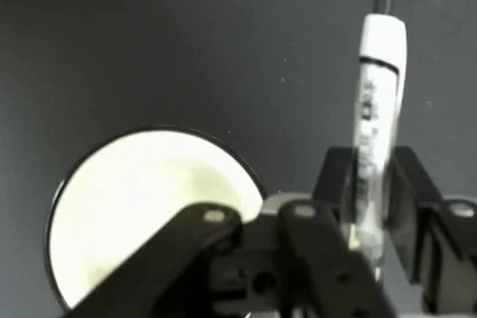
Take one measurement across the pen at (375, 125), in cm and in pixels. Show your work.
True size ≈ 1.2 cm
Opposite edges: (355, 124), (397, 128)
Size in pixels = sqrt((397 - 355)^2 + (128 - 124)^2) = 42 px
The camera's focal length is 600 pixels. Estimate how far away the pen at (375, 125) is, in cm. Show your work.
Distance from the camera = focal length * true size / size in pixels = 600 * 1.2 / 42 = 17.1 cm
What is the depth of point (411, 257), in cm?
14.2
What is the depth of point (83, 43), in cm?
34.9
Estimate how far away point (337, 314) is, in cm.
8.8
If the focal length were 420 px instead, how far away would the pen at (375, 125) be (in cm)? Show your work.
Distance from the camera = focal length * true size / size in pixels = 420 * 1.2 / 42 = 12.0 cm
